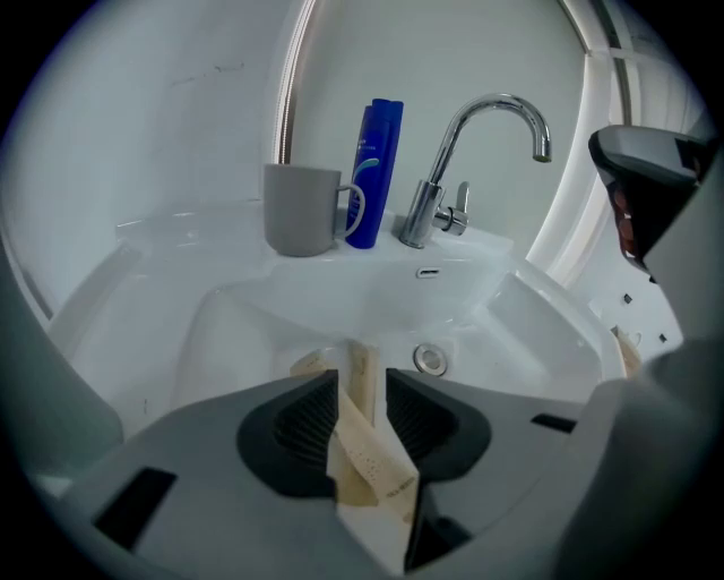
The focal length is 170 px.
If you measured from the camera, would the chrome tap located at x=421, y=215 or the grey cup located at x=301, y=210 be closer? Use a full sentence.
Measured from the camera, the closer of the chrome tap located at x=421, y=215 and the grey cup located at x=301, y=210 is the grey cup.
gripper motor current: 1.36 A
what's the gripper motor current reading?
the gripper motor current is 1.36 A.
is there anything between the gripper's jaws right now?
yes, a flat beige strip with small printed marks is between the jaws.
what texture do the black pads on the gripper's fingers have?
ridged
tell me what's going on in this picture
a gripper reaches over a white sink with beige strips in front of it, while a grey mug, a blue bottle and a chrome tap stand along the back edge.
